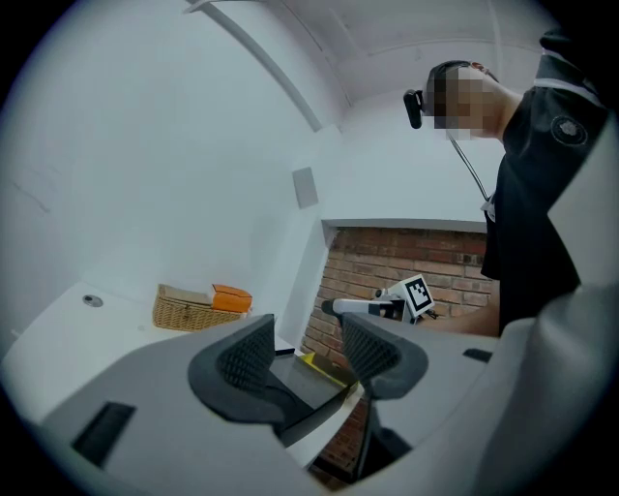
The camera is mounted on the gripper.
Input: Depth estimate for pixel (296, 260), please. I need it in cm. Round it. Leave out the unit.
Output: 74
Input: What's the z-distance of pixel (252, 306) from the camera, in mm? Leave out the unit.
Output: 673
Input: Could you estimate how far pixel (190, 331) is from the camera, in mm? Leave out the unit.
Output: 354
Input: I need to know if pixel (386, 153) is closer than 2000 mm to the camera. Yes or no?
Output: Yes.
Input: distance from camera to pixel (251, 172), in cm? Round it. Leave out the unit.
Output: 62
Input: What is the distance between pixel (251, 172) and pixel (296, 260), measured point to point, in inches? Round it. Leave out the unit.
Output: 19
